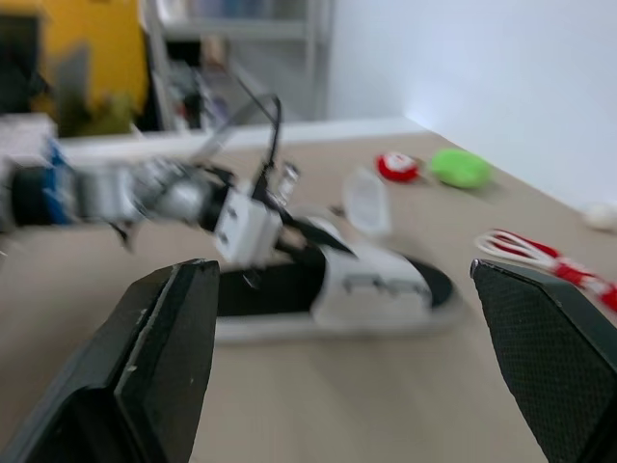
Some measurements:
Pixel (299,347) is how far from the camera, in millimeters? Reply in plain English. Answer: In camera coordinates, pixel (299,347) has a depth of 313mm.
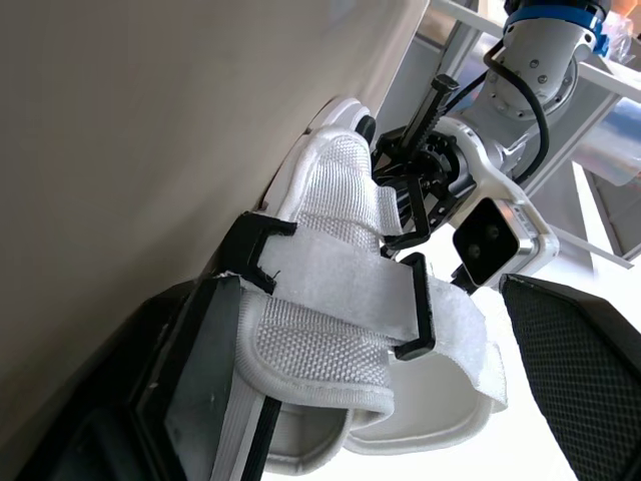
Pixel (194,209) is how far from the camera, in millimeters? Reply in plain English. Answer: In camera coordinates, pixel (194,209) has a depth of 85mm.
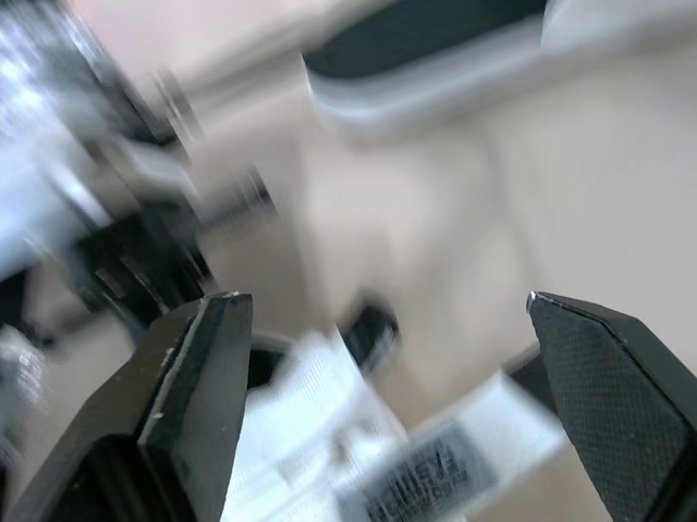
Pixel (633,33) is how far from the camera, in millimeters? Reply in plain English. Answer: In camera coordinates, pixel (633,33) has a depth of 183mm.
